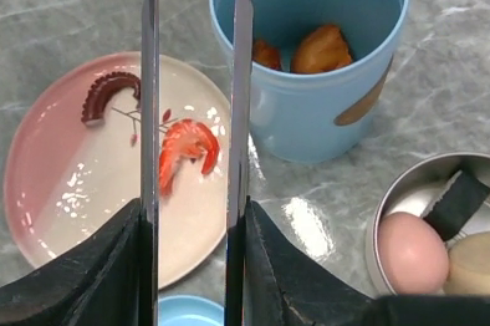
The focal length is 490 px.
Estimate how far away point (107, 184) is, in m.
0.409
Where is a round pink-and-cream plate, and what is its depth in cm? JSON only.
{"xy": [72, 172], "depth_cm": 41.8}
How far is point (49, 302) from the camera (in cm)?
7.4
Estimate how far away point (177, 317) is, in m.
0.367
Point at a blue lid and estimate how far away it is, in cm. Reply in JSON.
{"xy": [189, 321], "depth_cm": 36.5}
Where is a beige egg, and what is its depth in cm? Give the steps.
Pixel: (413, 254)
Edges: (378, 253), (447, 253)
Apparent span = 447 − 378 = 69 px
Physical span ≈ 4.3 cm
Depth = focal length × physical span ÷ apparent span = 490 × 4.3 ÷ 69 = 30.5 cm
